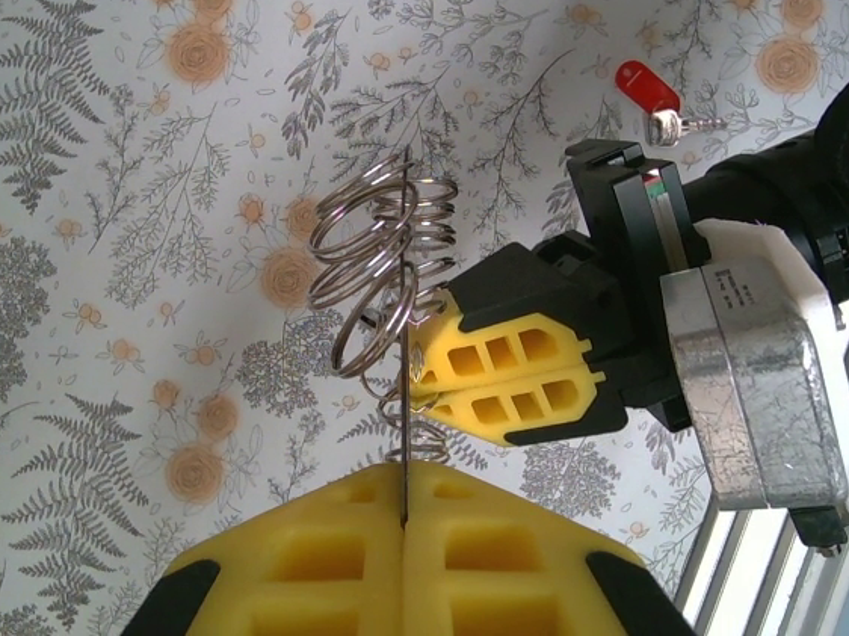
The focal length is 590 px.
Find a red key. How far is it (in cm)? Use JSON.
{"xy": [638, 83], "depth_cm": 38.9}
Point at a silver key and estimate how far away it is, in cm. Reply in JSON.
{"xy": [665, 126], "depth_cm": 38.7}
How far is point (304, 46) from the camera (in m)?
0.410
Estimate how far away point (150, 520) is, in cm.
39.9
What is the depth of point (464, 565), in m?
0.073
